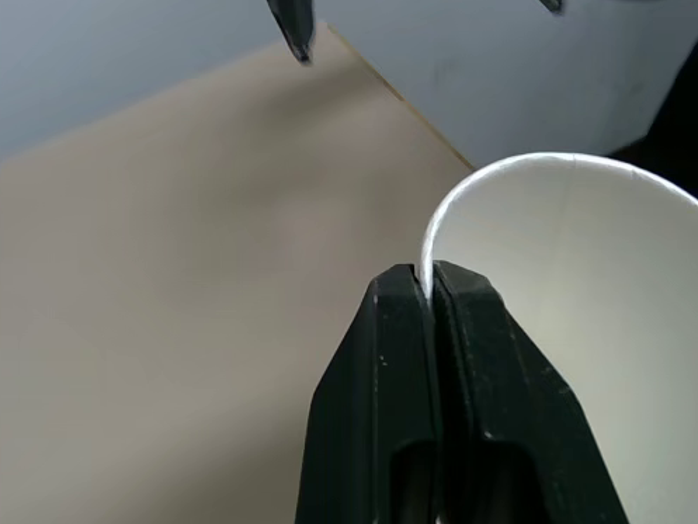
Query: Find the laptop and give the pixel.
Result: No laptop visible
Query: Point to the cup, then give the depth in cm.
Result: [613, 336], 12.7 centimetres
